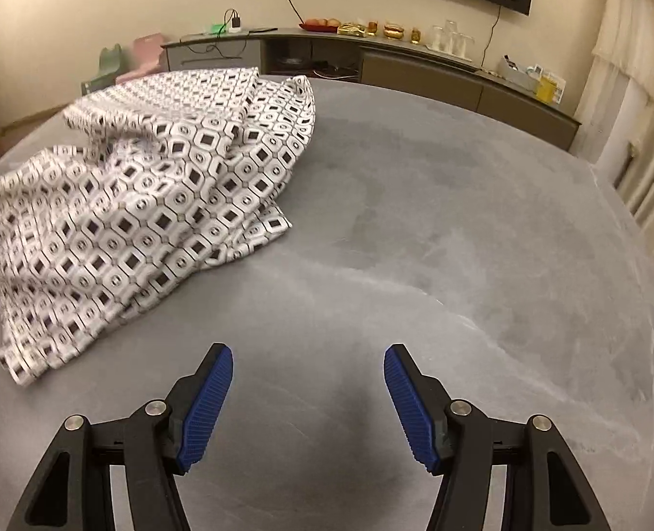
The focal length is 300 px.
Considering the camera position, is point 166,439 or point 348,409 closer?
point 166,439

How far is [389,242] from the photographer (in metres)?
0.195

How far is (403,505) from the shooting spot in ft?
0.321

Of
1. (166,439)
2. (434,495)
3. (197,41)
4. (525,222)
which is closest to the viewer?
(166,439)

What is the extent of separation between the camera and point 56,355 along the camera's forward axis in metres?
0.117

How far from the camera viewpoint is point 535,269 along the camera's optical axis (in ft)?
0.633

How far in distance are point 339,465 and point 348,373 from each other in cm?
4.5

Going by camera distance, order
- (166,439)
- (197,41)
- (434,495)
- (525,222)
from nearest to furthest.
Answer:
(166,439)
(434,495)
(525,222)
(197,41)

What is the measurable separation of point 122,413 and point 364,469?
0.393ft

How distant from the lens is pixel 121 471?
90 mm

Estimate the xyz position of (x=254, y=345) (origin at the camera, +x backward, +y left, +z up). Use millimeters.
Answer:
(-143, 36, -40)

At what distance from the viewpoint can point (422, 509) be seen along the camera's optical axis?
0.316ft

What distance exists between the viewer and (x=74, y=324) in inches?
5.00

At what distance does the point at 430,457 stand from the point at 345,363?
0.081 metres

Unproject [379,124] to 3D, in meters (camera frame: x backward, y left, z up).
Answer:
(-0.321, -0.063, 0.166)

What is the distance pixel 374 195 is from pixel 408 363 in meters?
0.156

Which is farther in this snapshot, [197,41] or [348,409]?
[197,41]

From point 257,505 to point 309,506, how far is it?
2.2 cm

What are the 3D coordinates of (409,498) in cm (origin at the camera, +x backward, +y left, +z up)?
(-10.0, -3.9, -10.4)

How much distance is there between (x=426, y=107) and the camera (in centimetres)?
38.1

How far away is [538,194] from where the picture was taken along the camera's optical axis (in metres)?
0.267

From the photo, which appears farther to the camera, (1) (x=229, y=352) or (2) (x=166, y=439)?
(1) (x=229, y=352)

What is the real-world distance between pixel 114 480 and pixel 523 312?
25.4 centimetres
